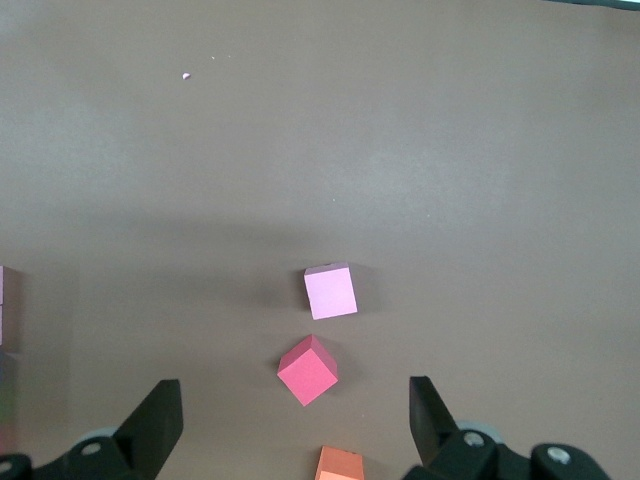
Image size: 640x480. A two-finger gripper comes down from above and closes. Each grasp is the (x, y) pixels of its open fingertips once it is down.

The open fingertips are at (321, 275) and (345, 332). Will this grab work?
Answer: No

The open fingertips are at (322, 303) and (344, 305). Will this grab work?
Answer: No

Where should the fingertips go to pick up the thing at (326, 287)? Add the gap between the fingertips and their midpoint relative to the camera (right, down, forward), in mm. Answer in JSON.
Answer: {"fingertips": [[303, 294], [359, 283]], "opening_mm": 79, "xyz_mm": [12, 65, 536]}

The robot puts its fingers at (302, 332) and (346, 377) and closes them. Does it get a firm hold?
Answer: Yes

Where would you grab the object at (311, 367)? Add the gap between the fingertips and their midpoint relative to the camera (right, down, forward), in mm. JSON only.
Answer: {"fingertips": [[287, 345], [330, 388]], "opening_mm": 88, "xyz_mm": [-19, 178, 545]}

